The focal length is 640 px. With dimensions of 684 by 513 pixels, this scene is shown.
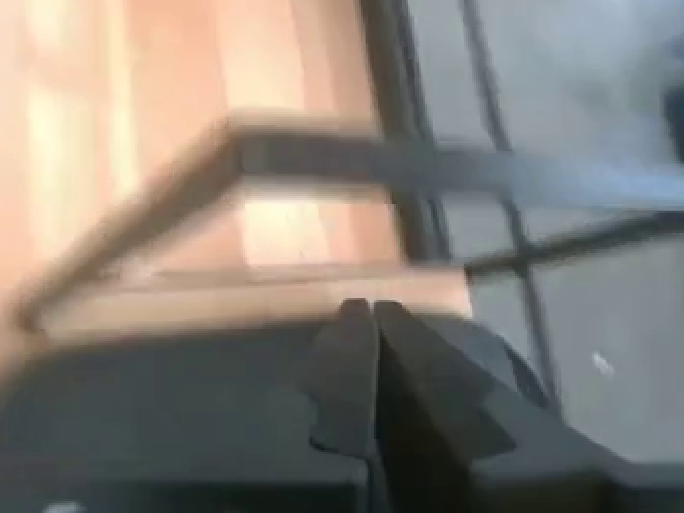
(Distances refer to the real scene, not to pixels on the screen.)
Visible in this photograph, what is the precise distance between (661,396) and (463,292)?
2.142 meters

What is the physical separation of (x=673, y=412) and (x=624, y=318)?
37.5cm

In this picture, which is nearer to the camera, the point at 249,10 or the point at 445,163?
the point at 445,163

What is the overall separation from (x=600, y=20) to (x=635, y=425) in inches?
57.04

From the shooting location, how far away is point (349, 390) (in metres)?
0.076

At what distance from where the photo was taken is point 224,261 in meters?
0.285

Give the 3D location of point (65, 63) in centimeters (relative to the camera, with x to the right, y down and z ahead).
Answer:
(-11.4, -8.0, 25.5)

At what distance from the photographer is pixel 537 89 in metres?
2.066

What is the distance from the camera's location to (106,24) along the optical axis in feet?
0.882

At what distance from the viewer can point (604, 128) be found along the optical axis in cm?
227.4

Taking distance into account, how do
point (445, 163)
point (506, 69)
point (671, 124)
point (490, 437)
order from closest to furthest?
point (490, 437) → point (445, 163) → point (506, 69) → point (671, 124)

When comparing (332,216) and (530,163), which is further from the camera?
(332,216)

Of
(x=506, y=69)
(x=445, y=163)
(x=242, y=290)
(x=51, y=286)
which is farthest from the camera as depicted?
(x=506, y=69)

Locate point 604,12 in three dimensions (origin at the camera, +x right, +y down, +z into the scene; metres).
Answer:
(0.986, -0.921, 2.434)

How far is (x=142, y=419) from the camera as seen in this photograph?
0.175 metres

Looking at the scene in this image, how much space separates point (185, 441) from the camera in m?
0.183

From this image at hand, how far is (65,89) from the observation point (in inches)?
9.98

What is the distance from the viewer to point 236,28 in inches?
12.17

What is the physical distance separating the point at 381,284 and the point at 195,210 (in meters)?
0.178

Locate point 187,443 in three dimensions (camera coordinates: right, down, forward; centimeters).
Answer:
(-4.5, 5.4, 18.3)

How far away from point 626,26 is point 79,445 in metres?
2.798

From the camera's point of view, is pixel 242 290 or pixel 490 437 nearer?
pixel 490 437
